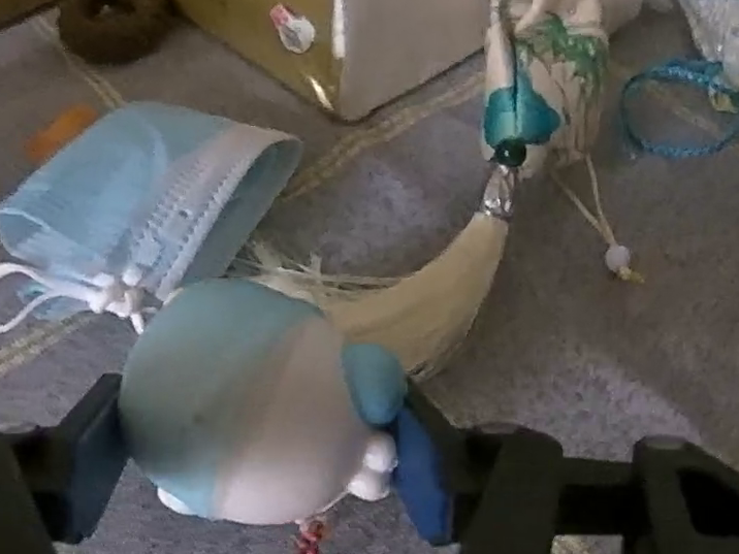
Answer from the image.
With an aperture of 7 centimeters, is the gripper wide enough for the round blue-and-white plush toy? Return a boolean. true
With the round blue-and-white plush toy as the goal, is the required motion of the grey cloth near (734,344) to the left or to the right in the image? left
